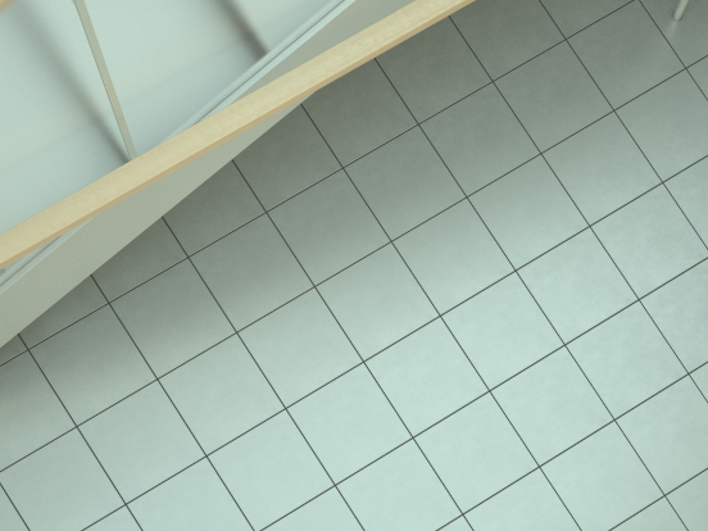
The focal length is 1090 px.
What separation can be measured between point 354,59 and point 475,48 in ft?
3.80

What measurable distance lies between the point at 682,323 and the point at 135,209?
1.93 m

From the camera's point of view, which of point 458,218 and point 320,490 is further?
point 458,218

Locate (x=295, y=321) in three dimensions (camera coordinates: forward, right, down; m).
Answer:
(4.03, -0.21, 0.19)

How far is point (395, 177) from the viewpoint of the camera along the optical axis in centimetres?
426

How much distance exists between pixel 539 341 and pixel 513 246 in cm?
36

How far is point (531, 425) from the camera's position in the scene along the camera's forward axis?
3.88 meters

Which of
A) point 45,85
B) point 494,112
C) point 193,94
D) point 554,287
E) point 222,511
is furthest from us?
point 494,112

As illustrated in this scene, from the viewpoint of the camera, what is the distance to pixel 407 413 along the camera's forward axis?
3.89 m

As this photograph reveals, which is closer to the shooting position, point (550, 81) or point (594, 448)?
point (594, 448)

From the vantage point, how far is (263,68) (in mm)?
3479

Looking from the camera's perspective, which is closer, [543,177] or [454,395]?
[454,395]

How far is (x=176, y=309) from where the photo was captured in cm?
404

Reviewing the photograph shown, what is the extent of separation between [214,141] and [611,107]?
1721mm

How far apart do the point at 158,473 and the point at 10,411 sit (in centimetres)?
55

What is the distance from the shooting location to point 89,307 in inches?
159

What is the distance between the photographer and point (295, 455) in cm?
382

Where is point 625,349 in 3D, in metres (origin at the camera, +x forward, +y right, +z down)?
(4.00, 0.97, 0.28)

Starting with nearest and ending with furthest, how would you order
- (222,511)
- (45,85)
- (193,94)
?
1. (45,85)
2. (193,94)
3. (222,511)

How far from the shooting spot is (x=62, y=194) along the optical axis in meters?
3.37

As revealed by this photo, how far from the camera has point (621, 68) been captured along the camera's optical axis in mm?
4458

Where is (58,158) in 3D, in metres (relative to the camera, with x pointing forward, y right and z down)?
(3.24, -0.79, -0.26)

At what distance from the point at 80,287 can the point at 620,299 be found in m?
1.91
